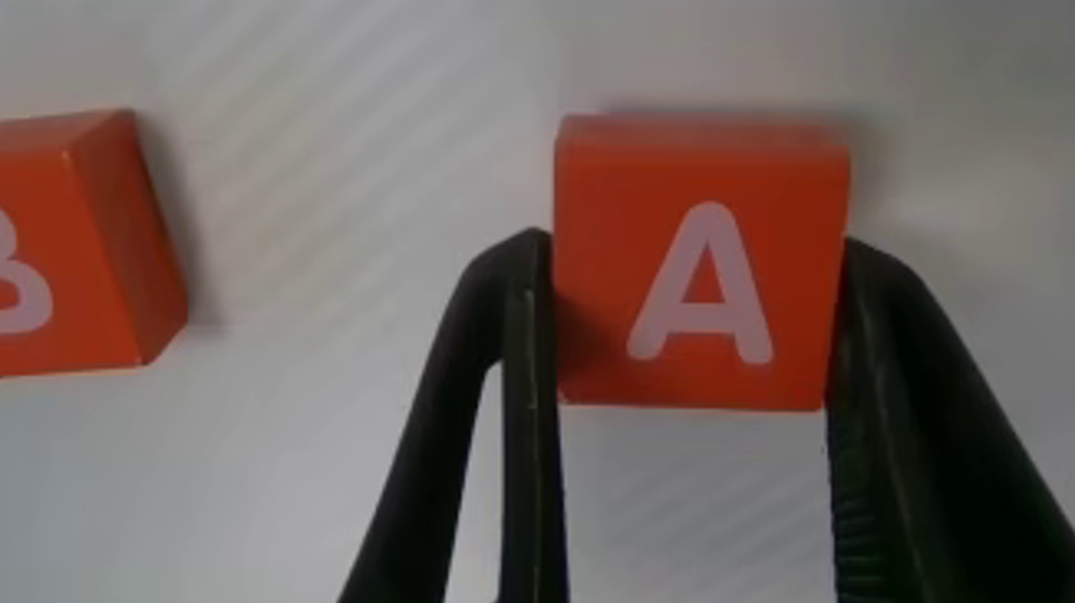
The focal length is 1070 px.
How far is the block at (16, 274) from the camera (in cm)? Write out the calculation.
Real size ≈ 3.1 cm
Edges: (1, 123), (27, 373)
Size in the image = √((27 − 1)² + (373 − 123)²) = 251 px
Distance = focal length × real size / size in the image = 1070 × 3.1 / 251 = 13.2 cm
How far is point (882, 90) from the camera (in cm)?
12.6
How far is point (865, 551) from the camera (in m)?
0.093
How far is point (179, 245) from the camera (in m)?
0.140
